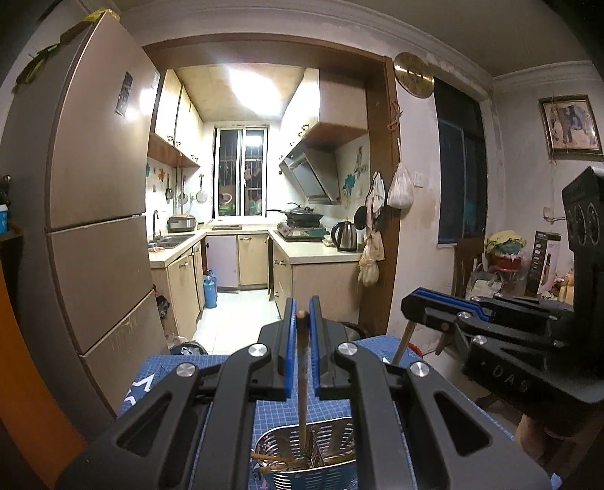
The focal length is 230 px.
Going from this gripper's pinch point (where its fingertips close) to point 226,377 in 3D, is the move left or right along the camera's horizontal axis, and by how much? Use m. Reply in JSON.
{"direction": "left", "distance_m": 0.024}

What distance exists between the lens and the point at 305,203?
304.1 centimetres

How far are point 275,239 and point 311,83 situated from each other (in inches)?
53.85

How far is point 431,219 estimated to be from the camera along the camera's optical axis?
1.319 m

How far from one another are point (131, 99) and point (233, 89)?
1.712m

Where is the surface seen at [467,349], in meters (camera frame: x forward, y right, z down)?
(0.075, 0.071, 0.043)

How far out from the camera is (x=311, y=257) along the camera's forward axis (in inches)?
57.73

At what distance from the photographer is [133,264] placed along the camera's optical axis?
73.3cm

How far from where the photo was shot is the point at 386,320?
1.378 metres

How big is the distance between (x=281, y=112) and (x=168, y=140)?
5.399 feet

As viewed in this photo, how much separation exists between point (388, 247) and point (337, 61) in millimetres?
1233

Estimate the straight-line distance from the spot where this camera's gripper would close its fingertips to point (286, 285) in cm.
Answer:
156.5

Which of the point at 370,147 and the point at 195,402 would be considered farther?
the point at 370,147

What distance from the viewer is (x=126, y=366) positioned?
0.560 metres

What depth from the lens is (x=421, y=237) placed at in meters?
1.316

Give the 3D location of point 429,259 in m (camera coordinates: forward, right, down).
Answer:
(1.373, 0.837, 0.061)

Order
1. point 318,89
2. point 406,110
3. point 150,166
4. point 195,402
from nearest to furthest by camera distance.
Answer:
point 195,402 → point 406,110 → point 318,89 → point 150,166

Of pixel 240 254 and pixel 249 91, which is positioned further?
pixel 240 254

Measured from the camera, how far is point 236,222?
312.7cm

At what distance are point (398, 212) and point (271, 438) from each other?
126.1cm

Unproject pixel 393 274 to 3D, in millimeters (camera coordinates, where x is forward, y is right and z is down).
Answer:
(1307, 542, 149)

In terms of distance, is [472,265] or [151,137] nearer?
[151,137]

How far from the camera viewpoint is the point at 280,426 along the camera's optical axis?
1.155 ft

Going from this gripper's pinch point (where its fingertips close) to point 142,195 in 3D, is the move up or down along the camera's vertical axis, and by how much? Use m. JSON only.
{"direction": "up", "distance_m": 0.267}

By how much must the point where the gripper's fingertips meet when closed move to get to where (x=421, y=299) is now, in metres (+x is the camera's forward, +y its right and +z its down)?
(0.001, 0.076, -0.003)

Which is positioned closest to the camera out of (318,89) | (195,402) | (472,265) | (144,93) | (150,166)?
(195,402)

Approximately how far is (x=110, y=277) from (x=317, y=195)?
2029mm
